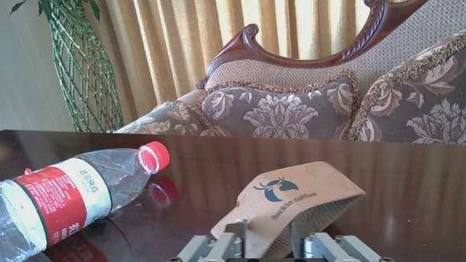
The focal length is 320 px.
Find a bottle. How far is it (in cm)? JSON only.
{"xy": [45, 204], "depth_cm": 23.8}
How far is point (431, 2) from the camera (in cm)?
125.1
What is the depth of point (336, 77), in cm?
132.0
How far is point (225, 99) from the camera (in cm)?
141.6
